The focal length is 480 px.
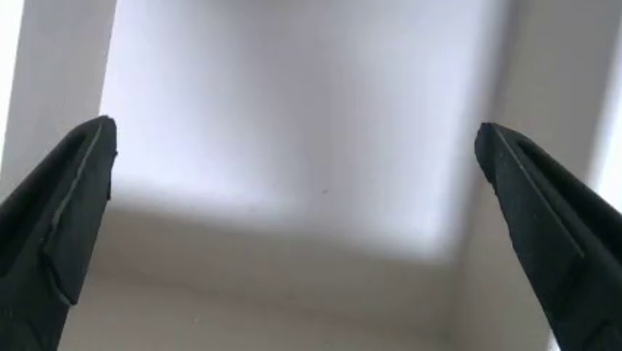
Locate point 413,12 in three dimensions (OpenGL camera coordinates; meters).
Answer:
(0.082, 0.132, -0.385)

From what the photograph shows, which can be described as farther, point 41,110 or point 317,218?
point 317,218

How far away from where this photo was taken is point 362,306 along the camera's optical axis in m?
0.42

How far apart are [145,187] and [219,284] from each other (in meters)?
0.10

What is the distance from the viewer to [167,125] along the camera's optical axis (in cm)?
38.8

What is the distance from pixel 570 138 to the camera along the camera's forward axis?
29.2 centimetres

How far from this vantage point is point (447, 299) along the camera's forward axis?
0.42 meters

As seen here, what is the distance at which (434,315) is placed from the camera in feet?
1.37

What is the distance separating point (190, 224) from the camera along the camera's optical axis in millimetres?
402

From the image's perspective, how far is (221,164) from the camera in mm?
397

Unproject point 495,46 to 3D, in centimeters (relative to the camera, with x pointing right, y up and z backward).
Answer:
(14.7, 10.5, -39.4)

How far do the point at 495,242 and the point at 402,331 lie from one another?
11.4 centimetres

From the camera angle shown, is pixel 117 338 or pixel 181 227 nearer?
pixel 117 338

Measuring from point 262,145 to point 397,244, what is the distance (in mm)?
142

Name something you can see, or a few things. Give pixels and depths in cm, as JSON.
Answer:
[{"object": "drawer floor", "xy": [297, 75], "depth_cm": 38.7}]

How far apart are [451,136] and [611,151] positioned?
0.15 meters

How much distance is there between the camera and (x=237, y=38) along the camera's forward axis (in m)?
0.38
